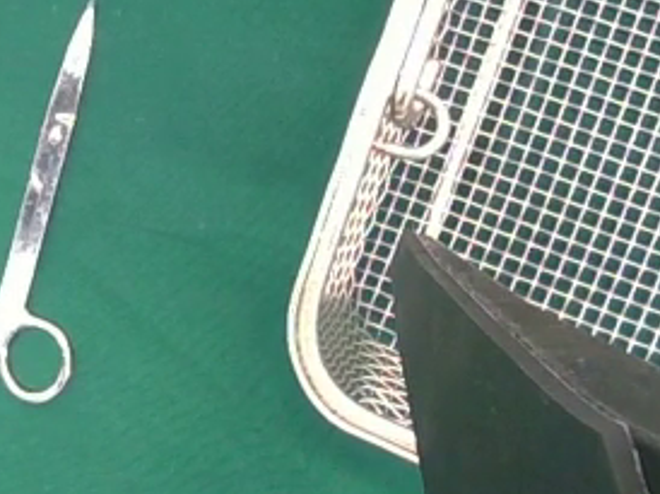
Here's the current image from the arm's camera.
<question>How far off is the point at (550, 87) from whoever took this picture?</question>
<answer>27.7 centimeters.</answer>
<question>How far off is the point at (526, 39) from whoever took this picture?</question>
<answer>27.8 centimeters.</answer>
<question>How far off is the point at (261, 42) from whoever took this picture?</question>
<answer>29.2 centimeters.</answer>
